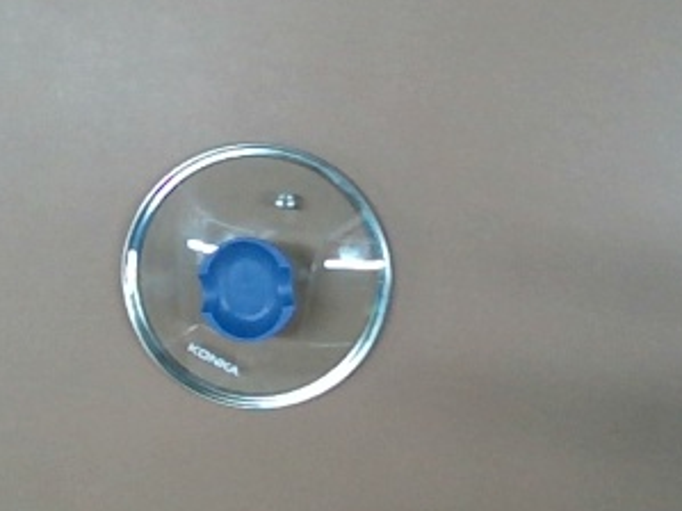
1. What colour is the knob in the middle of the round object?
Blue
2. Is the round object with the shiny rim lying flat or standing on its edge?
Lying flat
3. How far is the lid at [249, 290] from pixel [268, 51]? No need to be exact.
16 cm
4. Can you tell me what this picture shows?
A round glass lid with a shiny metal rim, a blue knob and the word KONKA on it lies on a plain brownish surface.
